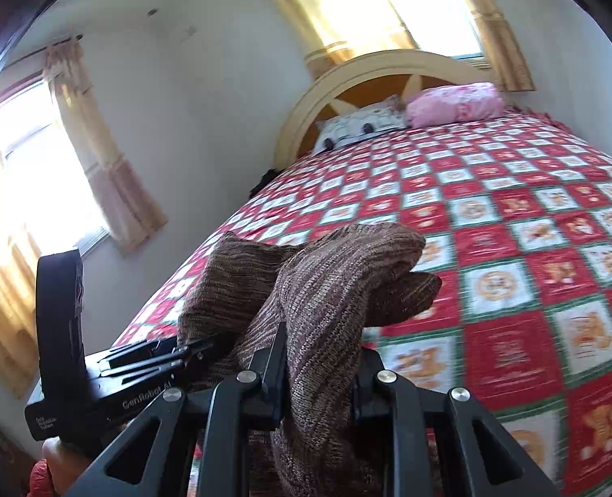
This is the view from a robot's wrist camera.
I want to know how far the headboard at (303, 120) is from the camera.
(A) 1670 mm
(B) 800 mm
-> A
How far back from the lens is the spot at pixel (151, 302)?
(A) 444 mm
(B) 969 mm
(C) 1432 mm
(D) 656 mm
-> D
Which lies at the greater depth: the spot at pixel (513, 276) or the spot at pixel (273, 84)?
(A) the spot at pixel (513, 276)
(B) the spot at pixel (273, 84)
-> B
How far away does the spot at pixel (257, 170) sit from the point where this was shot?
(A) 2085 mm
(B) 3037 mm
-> A
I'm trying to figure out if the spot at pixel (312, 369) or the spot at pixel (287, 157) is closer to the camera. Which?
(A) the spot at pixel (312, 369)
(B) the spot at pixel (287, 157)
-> A
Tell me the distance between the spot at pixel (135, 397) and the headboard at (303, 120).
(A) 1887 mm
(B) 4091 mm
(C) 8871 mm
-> A
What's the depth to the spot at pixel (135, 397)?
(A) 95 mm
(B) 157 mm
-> A
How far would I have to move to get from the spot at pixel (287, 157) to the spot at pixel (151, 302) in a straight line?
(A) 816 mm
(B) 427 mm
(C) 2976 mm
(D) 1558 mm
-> D
